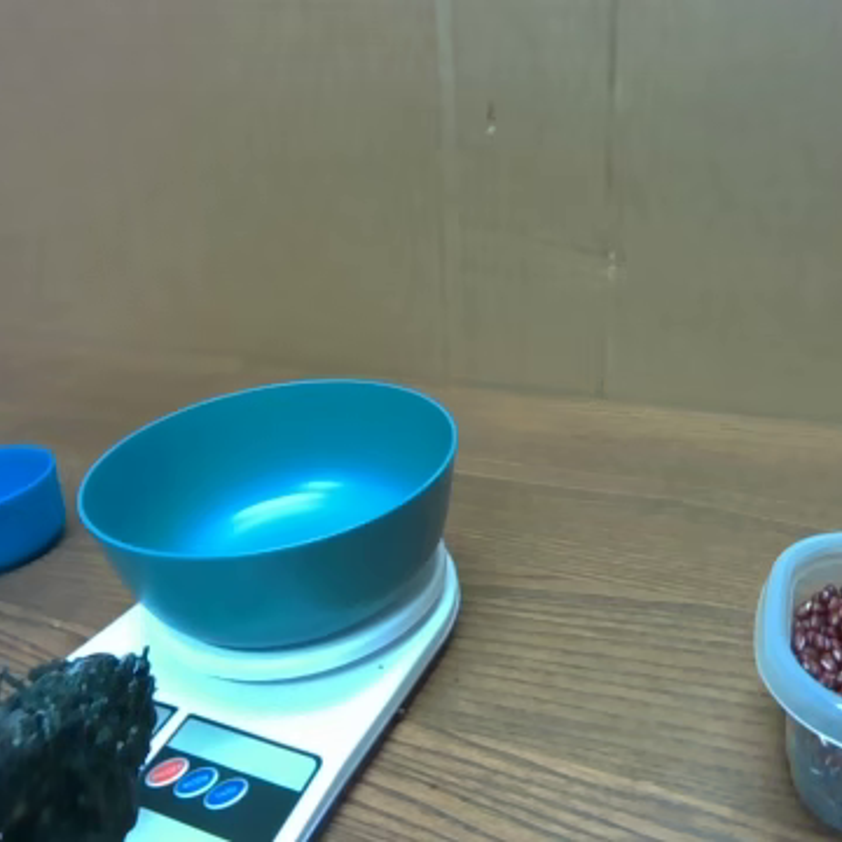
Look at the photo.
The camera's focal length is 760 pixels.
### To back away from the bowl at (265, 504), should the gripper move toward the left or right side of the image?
right

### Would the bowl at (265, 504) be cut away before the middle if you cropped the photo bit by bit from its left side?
yes

